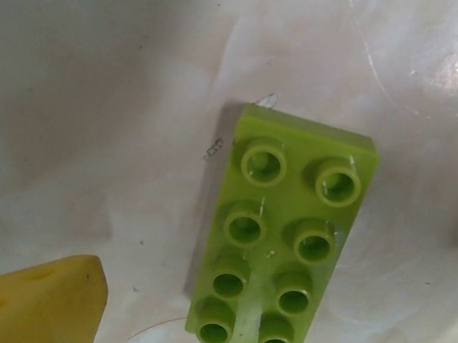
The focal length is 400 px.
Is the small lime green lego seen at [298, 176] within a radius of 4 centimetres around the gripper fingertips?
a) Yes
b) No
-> a
